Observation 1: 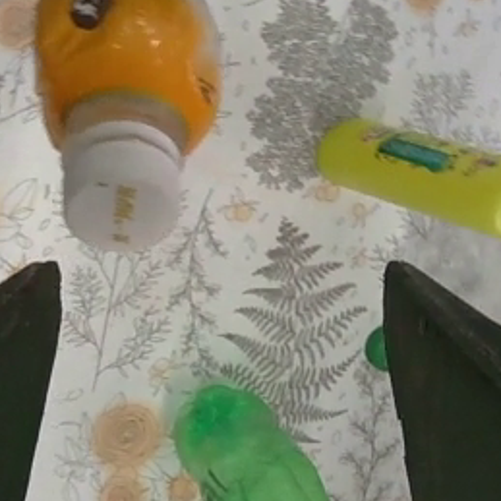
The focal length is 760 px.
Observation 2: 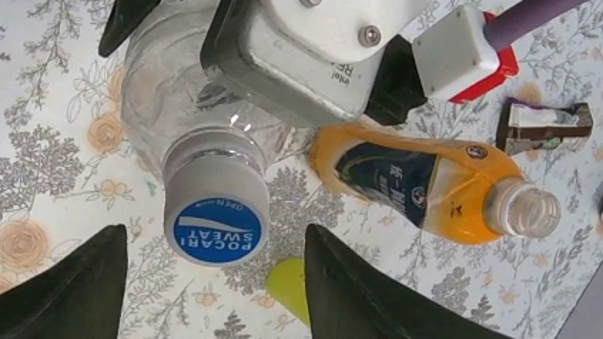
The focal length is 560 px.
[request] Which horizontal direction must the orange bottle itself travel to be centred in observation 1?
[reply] right
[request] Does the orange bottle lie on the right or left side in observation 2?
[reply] right
